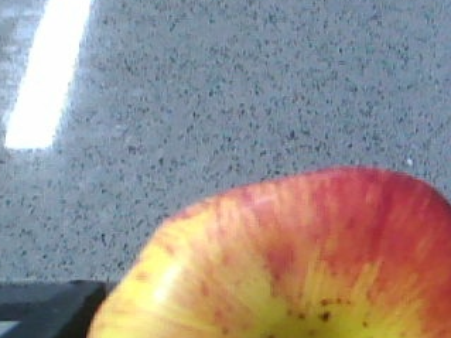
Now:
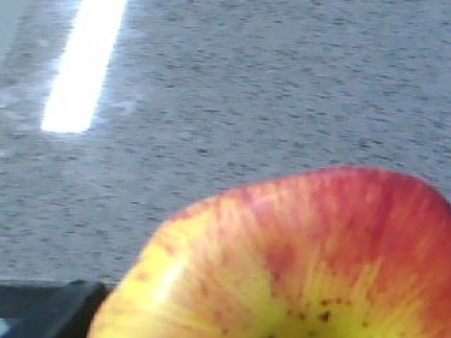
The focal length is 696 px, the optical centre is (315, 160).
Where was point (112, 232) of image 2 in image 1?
[39, 232]
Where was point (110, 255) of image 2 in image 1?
[38, 254]
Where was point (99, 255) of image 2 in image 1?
[26, 254]
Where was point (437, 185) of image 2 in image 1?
hidden
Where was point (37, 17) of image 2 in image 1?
out of view
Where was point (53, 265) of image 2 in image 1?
out of view
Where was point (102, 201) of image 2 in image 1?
[31, 202]
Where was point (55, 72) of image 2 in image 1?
out of view
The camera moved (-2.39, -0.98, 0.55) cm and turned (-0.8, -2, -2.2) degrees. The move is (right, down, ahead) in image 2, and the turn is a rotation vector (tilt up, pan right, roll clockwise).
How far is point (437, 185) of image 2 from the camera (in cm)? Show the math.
Match in image 1: hidden, so can't triangulate
Estimated depth: about 36.4 cm
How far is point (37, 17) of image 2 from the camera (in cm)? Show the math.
Match in image 1: out of view, so can't triangulate
Estimated depth: about 44.4 cm
